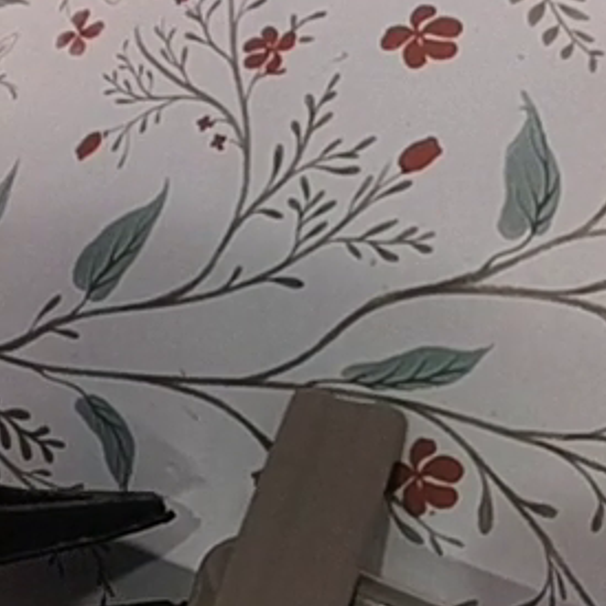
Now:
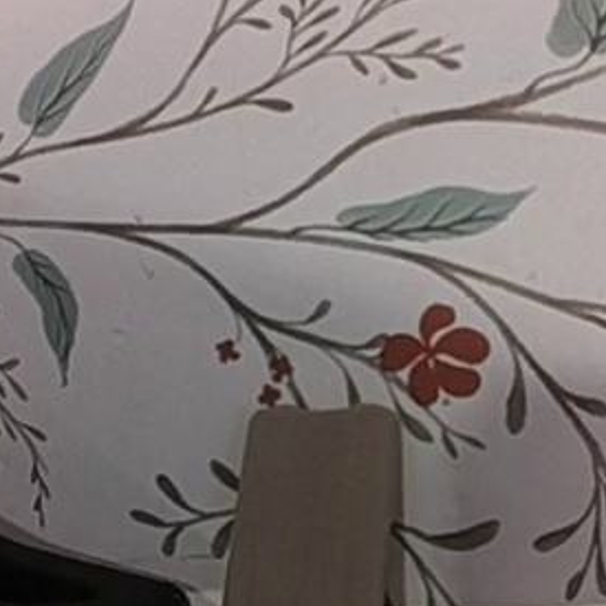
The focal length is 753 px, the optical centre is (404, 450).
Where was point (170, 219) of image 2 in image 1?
[209, 373]
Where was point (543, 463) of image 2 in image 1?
[508, 555]
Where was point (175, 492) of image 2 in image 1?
hidden
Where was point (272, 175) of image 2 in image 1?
[289, 339]
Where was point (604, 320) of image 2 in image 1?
[549, 444]
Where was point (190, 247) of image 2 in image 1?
[226, 397]
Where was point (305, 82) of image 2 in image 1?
[312, 264]
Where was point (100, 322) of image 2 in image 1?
[154, 455]
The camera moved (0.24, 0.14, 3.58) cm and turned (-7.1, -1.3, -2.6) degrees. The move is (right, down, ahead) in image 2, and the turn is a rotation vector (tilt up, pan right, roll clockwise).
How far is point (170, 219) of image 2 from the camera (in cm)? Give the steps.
In image 1: (209, 373)
Lens distortion: too large to triangulate
Depth by eye ~ 11.8 cm
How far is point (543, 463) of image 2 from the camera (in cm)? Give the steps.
In image 1: (508, 555)
Lens distortion: small
With the camera's turn undone = (508, 555) rotated by (7.1, 1.3, 2.6) degrees = (522, 466)
Parallax in x = 522 - 543 = -21 px
Pixels from centre = 522 - 404 = 118 px
Depth = (focal length * move right - pixels from centre * move ahead) / parallax = (753 * 0.24 - 118 * 3.58) / (-21) = (180.72 - 422.44) / (-21) = -241.72 / (-21) = 11.5 cm
